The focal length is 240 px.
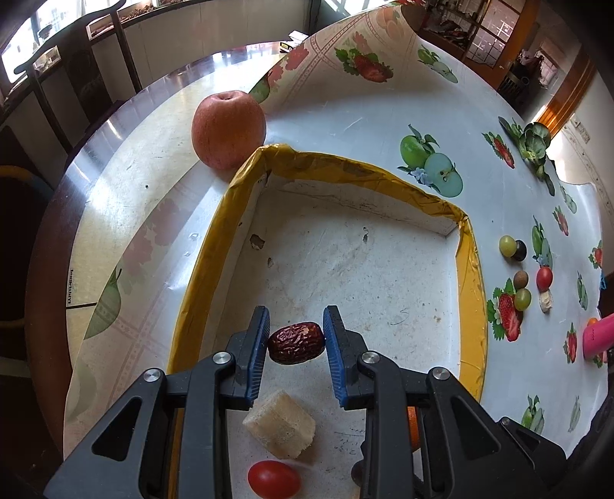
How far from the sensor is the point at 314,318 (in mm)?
157

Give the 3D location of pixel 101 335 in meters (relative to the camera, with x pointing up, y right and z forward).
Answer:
(-0.054, -0.126, 0.108)

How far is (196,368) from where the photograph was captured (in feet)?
0.23

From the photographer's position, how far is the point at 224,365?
74 mm

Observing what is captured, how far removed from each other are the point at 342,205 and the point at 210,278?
0.401ft

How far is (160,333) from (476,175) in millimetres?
379

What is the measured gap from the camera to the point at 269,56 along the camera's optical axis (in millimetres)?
390

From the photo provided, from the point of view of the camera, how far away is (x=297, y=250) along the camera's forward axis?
173 mm

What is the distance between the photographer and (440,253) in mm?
188

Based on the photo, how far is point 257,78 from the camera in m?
0.34

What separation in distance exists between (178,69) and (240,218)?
0.48 m

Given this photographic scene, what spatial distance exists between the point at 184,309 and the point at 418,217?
0.19m

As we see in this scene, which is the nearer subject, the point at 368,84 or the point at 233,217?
the point at 233,217

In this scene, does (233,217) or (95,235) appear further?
(95,235)

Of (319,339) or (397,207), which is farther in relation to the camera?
(397,207)

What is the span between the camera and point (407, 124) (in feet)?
0.79

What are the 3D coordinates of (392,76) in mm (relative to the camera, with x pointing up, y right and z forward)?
(257, 141, 255)

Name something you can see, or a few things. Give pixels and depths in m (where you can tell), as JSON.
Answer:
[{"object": "dark red date", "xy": [296, 342], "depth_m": 0.110}, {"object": "large apple", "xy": [228, 129], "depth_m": 0.164}, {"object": "cherry tomato", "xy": [273, 479]}, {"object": "pale banana chunk", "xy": [280, 424], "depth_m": 0.100}]
